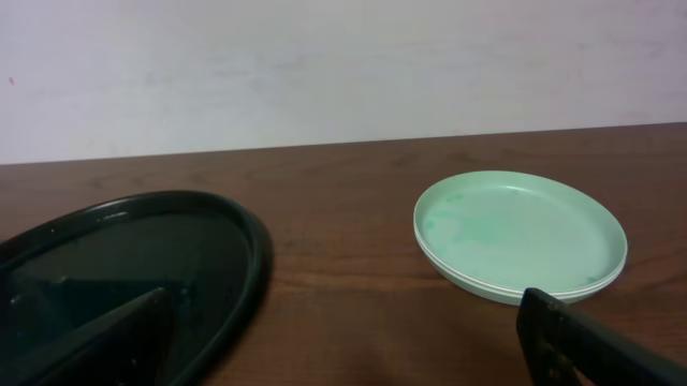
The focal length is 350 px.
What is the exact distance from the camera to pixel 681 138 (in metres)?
0.50

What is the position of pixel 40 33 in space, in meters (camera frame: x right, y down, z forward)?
(-0.513, -0.270, 0.590)

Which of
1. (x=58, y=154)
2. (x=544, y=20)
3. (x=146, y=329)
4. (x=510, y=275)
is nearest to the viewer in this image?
(x=146, y=329)

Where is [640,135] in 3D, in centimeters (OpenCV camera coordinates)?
(45.8, -8.6, 52.6)

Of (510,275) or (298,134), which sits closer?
(510,275)

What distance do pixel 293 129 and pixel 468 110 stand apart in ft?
0.99

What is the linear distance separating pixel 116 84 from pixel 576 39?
0.76 meters

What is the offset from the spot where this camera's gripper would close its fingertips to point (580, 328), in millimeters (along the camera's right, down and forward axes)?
(50, -6, -23)

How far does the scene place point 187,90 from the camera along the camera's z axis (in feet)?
2.00

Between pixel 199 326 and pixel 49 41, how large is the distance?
1.987ft

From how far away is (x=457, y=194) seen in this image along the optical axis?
1.366 ft

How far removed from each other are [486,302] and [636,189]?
0.27 metres

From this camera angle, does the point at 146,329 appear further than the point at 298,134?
No

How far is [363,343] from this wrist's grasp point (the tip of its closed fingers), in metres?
0.20

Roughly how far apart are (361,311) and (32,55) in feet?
2.40

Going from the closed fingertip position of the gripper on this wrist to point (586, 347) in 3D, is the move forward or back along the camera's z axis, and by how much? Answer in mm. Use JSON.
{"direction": "back", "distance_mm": 25}

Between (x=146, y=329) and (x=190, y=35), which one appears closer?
(x=146, y=329)

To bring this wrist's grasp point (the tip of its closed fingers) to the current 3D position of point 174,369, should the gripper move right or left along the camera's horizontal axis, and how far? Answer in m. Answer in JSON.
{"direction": "left", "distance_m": 0.131}

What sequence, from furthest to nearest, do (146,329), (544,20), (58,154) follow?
1. (58,154)
2. (544,20)
3. (146,329)

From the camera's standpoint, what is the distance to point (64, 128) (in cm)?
68.5

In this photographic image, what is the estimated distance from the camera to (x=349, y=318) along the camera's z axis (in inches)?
11.89

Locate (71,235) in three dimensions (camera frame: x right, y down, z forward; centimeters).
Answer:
(-35.5, 5.8, 45.5)

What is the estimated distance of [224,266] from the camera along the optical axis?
37.5cm

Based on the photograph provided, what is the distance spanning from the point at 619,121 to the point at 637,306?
40.9cm

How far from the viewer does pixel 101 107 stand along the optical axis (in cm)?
64.7

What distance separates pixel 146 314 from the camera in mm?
84

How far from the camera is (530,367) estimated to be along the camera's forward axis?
9.0cm
